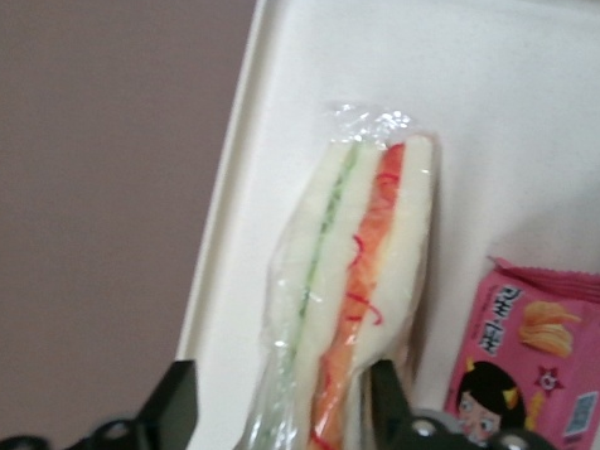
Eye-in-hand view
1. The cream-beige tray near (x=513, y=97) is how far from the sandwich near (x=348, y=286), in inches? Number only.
4.2
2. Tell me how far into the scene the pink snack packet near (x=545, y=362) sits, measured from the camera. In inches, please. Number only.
6.3
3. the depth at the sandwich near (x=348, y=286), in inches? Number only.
6.3
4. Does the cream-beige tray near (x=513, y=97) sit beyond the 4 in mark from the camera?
yes
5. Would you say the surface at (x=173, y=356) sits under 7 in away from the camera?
no
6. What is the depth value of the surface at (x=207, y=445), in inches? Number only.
10.0
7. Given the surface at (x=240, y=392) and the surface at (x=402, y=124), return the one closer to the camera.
surface at (x=402, y=124)
